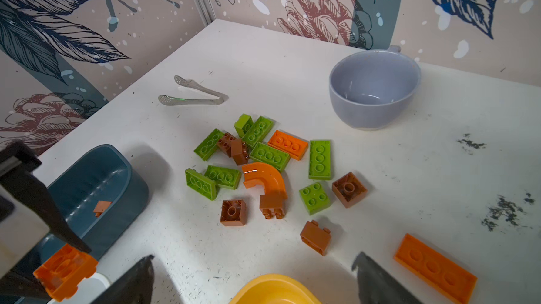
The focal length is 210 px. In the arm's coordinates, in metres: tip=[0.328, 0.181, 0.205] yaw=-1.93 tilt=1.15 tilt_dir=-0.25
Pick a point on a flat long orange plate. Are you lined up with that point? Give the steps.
Flat long orange plate: at (435, 270)
Where the gripper would land if lowered straight down: (293, 297)
Offset right in the image ~ 0.150 m
Offset up in the image ~ 0.018 m
Image right, in the arm's axes = (cos(yaw), sin(yaw)) = (cos(-1.93), sin(-1.93)) = (-0.352, -0.936)
Image up, in the arm's axes = (-sin(yaw), cos(yaw)) = (0.936, -0.352)
Move = offset right * image right + offset up * image up = 0.150 * (-0.352, -0.936) + 0.018 * (0.936, -0.352) = (-0.036, -0.147) m
Goal = tip + move = (0.328, 0.181) + (-0.036, -0.147) = (0.292, 0.034) m
Length of the move = sqrt((-0.036)**2 + (-0.147)**2) = 0.151 m
Lined up (within 0.02 m)? 0.151 >= 0.02, so no
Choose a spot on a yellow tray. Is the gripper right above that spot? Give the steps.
Yellow tray: at (277, 301)
Where the gripper would land if lowered straight down: (293, 297)
Offset right in the image ~ -0.020 m
Offset up in the image ~ -0.002 m
Image right, in the arm's axes = (cos(yaw), sin(yaw)) = (cos(-1.93), sin(-1.93)) = (-0.352, -0.936)
Image up, in the arm's axes = (-sin(yaw), cos(yaw)) = (0.936, -0.352)
Move = offset right * image right + offset up * image up = -0.020 * (-0.352, -0.936) + (-0.002) * (0.936, -0.352) = (0.005, 0.019) m
Goal = tip + move = (0.328, 0.181) + (0.005, 0.019) = (0.333, 0.200) m
Length of the move = sqrt(0.005**2 + 0.019**2) = 0.01965 m
Lined up (within 0.02 m)? 0.01965 < 0.02, so yes
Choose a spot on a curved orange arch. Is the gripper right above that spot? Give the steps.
Curved orange arch: at (265, 178)
Where the gripper would land if lowered straight down: (293, 297)
Offset right in the image ~ -0.026 m
Offset up in the image ~ 0.151 m
Image right, in the arm's axes = (cos(yaw), sin(yaw)) = (cos(-1.93), sin(-1.93)) = (-0.352, -0.936)
Image up, in the arm's axes = (-sin(yaw), cos(yaw)) = (0.936, -0.352)
Move = offset right * image right + offset up * image up = -0.026 * (-0.352, -0.936) + 0.151 * (0.936, -0.352) = (0.150, -0.029) m
Goal = tip + move = (0.328, 0.181) + (0.150, -0.029) = (0.478, 0.152) m
Length of the move = sqrt(0.150**2 + (-0.029)**2) = 0.153 m
Lined up (within 0.02 m)? 0.153 >= 0.02, so no
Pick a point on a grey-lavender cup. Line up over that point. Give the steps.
Grey-lavender cup: at (373, 87)
Where the gripper would land if lowered straight down: (293, 297)
Offset right in the image ~ 0.171 m
Offset up in the image ~ 0.271 m
Image right, in the arm's axes = (cos(yaw), sin(yaw)) = (cos(-1.93), sin(-1.93)) = (-0.352, -0.936)
Image up, in the arm's axes = (-sin(yaw), cos(yaw)) = (0.936, -0.352)
Move = offset right * image right + offset up * image up = 0.171 * (-0.352, -0.936) + 0.271 * (0.936, -0.352) = (0.193, -0.255) m
Goal = tip + move = (0.328, 0.181) + (0.193, -0.255) = (0.521, -0.074) m
Length of the move = sqrt(0.193**2 + (-0.255)**2) = 0.320 m
Lined up already (within 0.02 m)? 0.320 >= 0.02, so no
